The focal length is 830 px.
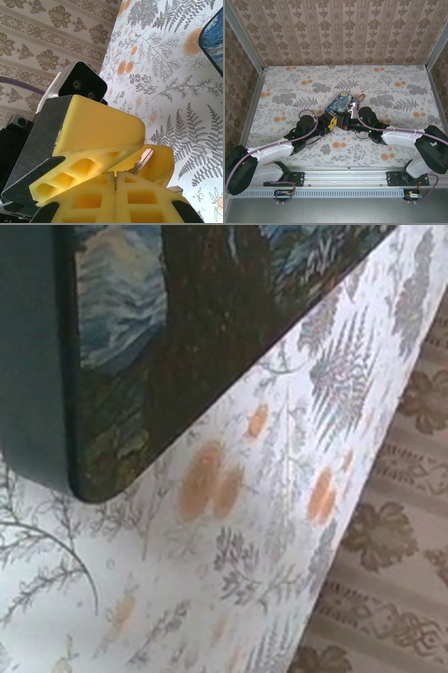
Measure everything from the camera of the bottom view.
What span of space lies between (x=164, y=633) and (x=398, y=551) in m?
0.389

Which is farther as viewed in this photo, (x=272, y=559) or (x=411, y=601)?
(x=411, y=601)

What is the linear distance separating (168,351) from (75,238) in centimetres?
3.8

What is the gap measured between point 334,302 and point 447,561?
358mm

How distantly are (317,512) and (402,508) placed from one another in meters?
0.191

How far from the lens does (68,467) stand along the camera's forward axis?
13.8cm

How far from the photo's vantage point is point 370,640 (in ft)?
2.424

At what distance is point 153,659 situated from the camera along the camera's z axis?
1.349 feet

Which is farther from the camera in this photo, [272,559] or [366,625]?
[366,625]

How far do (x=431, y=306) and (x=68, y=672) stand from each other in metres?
0.511

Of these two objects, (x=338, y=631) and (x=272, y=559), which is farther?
(x=338, y=631)

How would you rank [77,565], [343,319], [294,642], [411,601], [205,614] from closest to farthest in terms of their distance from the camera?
1. [77,565]
2. [205,614]
3. [343,319]
4. [294,642]
5. [411,601]

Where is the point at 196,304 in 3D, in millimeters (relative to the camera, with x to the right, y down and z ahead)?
(-5, -26, 153)

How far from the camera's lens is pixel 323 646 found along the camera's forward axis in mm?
749

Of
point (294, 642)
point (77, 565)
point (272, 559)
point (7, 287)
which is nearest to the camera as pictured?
point (7, 287)

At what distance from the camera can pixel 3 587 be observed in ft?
0.898

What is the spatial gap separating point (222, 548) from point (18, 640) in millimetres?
166

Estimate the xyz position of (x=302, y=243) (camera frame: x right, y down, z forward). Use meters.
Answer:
(0.018, -0.047, 0.186)

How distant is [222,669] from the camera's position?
1.714 feet

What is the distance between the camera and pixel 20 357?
0.128 m

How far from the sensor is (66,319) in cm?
12.1

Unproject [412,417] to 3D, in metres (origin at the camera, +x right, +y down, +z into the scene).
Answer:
(0.184, -0.031, 0.787)

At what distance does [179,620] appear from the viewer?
0.426m
